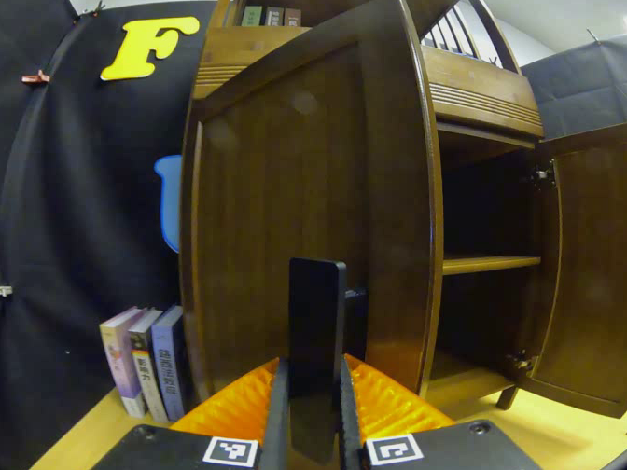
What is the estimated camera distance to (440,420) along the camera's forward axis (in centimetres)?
7.3

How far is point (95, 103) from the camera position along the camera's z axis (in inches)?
23.64

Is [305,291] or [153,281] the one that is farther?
[153,281]

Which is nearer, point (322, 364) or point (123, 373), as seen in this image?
point (322, 364)

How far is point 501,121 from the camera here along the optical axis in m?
0.371

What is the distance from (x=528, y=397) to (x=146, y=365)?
0.795m

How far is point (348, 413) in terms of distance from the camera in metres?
0.083

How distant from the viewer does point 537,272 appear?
412 millimetres

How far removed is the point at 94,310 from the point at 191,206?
62.5 centimetres

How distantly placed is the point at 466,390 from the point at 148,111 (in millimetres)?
1051

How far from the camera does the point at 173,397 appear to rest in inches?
16.80

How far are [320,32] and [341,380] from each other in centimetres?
22.9

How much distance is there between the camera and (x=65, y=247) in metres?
0.592

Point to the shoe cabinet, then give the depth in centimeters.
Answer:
[473,117], 36.4 centimeters

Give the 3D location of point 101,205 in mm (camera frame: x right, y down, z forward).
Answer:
(-548, -81, 627)

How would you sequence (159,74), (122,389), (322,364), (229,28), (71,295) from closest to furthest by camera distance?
(322,364) < (229,28) < (122,389) < (71,295) < (159,74)

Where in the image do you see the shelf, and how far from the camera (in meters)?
(490, 264), 0.382 meters

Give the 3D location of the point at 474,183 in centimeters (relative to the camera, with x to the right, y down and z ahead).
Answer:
(37.4, -13.3, 61.2)

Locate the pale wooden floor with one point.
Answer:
(552, 435)

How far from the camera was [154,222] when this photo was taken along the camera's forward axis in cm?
67.3
